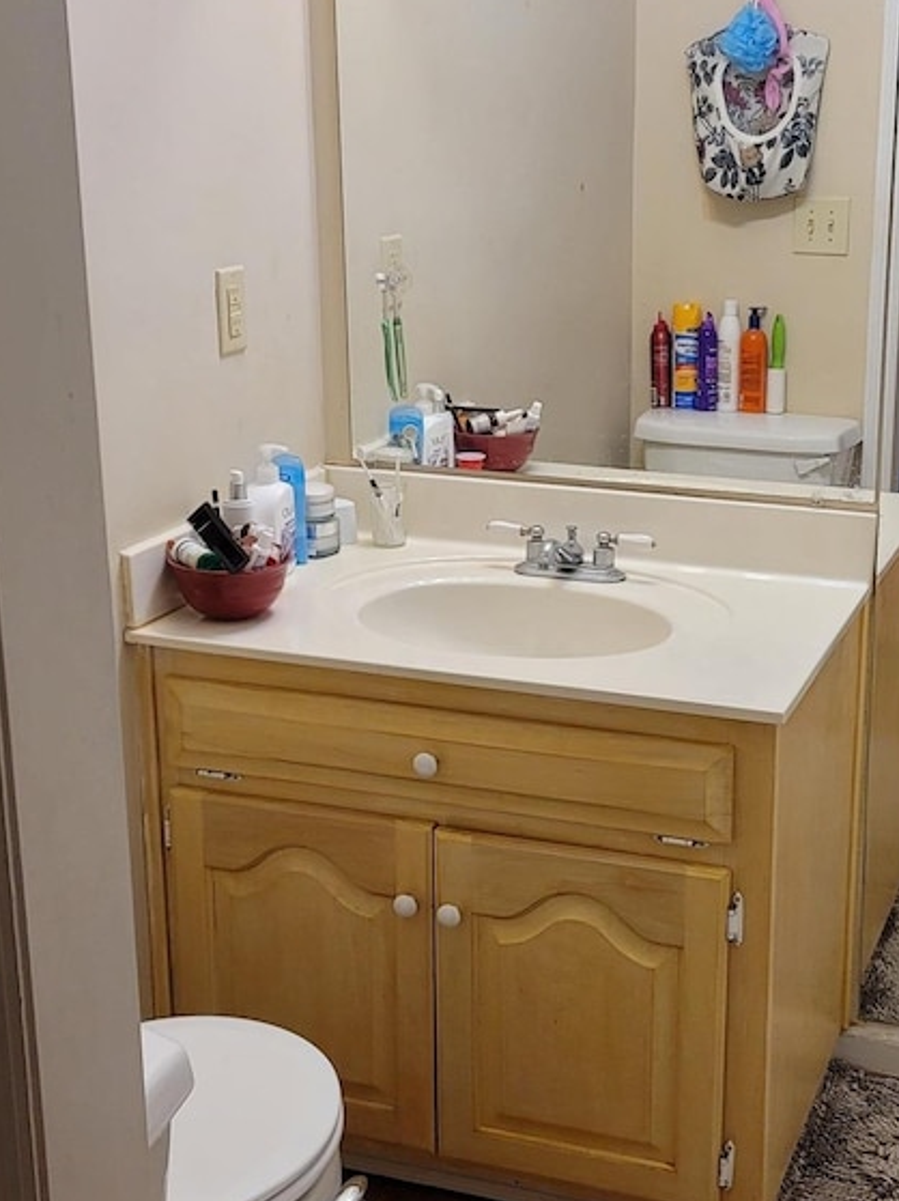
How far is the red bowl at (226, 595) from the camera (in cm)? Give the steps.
Edges: (166, 573), (286, 578)
Real size: about 15.1 cm
Apparent size = sqrt((286 - 166)^2 + (578 - 573)^2) = 120 px
Focal length: about 1780 px
Depth = focal length * real size / apparent size = 1780 * 15.1 / 120 = 224.0 cm
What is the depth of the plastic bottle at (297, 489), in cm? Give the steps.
Edges: (275, 445), (307, 561)
Real size: about 16.9 cm
Apparent size = sqrt((307 - 275)^2 + (561 - 445)^2) = 120 px
Depth = focal length * real size / apparent size = 1780 * 16.9 / 120 = 250.7 cm
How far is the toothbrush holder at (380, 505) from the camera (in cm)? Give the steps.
Edges: (361, 449), (380, 547)
Real size: about 14.5 cm
Apparent size = sqrt((380 - 361)^2 + (547 - 449)^2) = 100 px
Depth = focal length * real size / apparent size = 1780 * 14.5 / 100 = 258.1 cm
